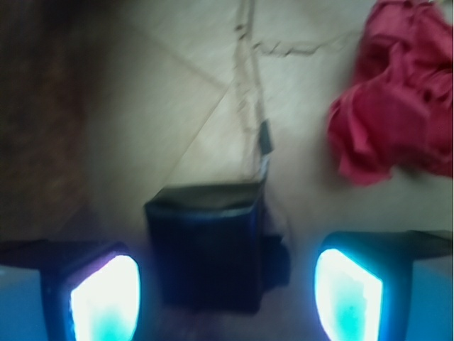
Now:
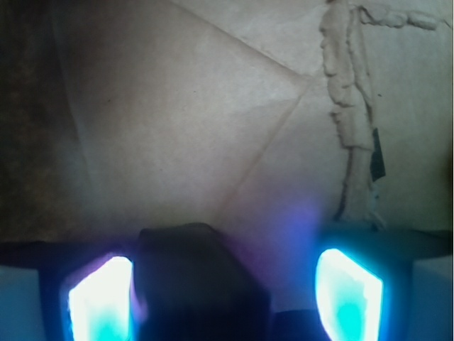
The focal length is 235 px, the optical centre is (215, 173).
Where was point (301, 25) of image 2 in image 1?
[224, 54]
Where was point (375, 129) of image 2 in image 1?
[266, 121]
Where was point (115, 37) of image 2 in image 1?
[115, 55]
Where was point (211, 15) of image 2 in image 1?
[172, 45]
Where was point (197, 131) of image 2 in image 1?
[160, 117]
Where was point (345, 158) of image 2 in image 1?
[244, 138]
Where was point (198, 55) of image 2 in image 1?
[163, 70]
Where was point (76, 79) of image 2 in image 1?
[88, 80]
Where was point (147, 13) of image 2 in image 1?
[135, 41]
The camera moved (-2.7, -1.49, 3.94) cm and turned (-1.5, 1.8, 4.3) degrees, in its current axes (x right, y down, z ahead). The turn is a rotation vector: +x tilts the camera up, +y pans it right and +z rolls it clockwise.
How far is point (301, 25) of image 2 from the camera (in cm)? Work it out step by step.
In image 1: (224, 54)
Lens distortion: too large to triangulate
Depth ≈ 6.1 cm
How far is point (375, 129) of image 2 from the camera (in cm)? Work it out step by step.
In image 1: (266, 121)
Lens distortion: too large to triangulate
Depth ≈ 6.2 cm
